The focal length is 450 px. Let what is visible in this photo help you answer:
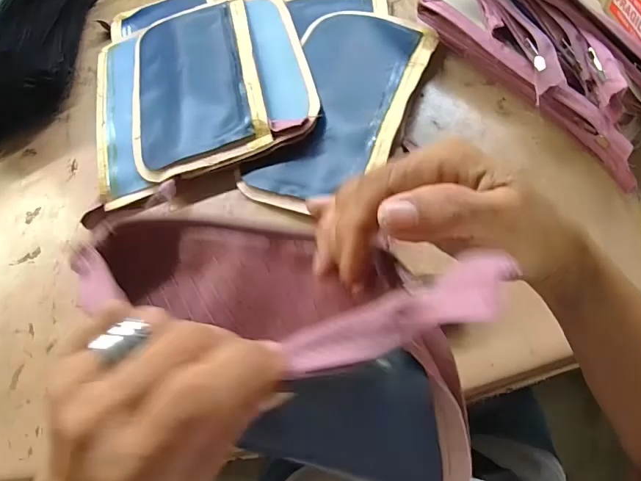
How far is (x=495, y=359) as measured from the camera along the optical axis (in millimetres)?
292

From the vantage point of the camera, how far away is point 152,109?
392 mm

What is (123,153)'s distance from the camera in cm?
38.0

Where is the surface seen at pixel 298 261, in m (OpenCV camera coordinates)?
(-0.011, 0.010, 0.221)

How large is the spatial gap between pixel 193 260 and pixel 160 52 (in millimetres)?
308

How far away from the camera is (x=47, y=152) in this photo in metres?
0.424

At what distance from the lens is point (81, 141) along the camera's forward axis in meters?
0.422

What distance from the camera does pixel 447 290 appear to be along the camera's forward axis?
14.0 cm

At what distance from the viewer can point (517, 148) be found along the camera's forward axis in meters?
0.349

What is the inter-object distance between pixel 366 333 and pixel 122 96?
38.4 cm

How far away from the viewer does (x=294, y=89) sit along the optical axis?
15.27 inches

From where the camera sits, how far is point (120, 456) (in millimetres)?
102

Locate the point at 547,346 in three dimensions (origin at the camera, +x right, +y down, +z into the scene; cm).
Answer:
(16.6, 7.2, 29.2)

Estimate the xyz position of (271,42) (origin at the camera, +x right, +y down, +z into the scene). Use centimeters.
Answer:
(-4.7, -19.8, 41.5)
